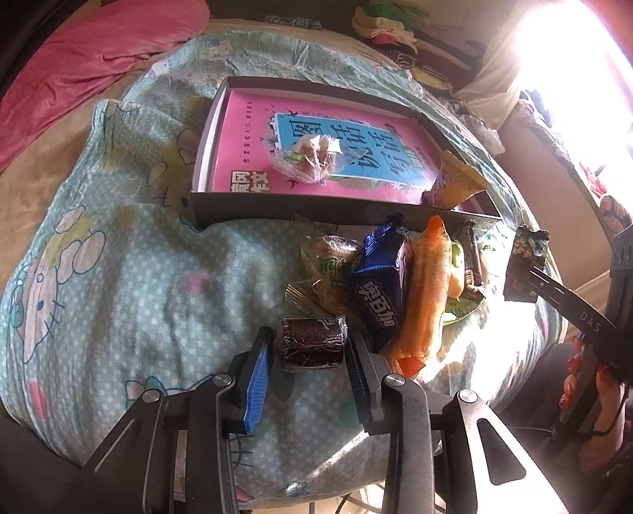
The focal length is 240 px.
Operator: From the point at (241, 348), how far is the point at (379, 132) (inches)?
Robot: 11.8
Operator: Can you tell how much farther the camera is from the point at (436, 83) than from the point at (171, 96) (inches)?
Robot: 35.7
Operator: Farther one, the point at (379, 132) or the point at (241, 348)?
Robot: point at (379, 132)
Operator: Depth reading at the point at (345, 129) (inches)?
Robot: 10.1
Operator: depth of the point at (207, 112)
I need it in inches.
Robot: 8.4
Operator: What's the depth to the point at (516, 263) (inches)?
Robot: 6.2
